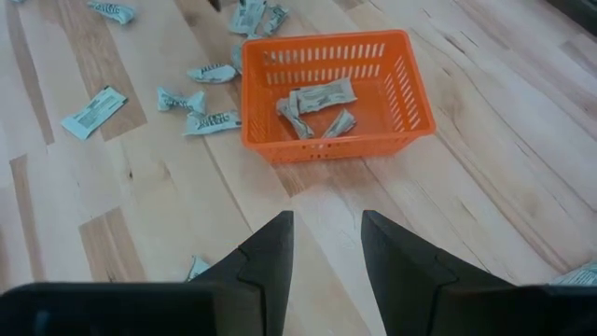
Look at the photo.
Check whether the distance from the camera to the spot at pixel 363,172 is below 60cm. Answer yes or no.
yes
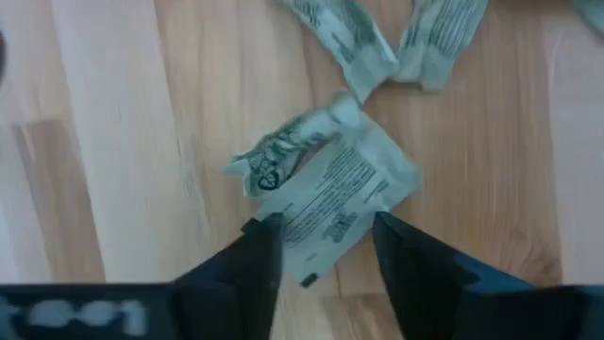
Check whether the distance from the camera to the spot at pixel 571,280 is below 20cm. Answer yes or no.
yes
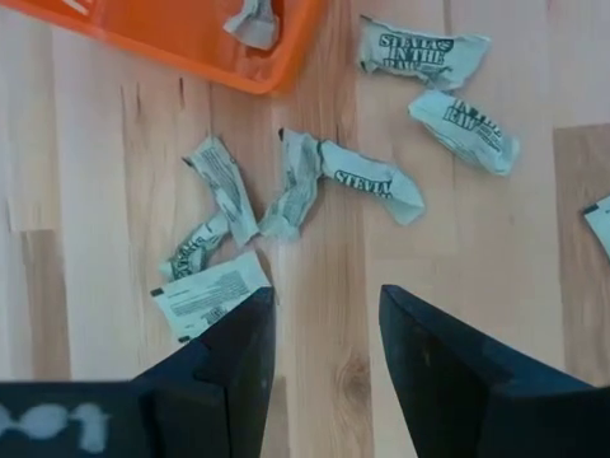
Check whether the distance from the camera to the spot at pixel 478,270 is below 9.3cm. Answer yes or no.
no
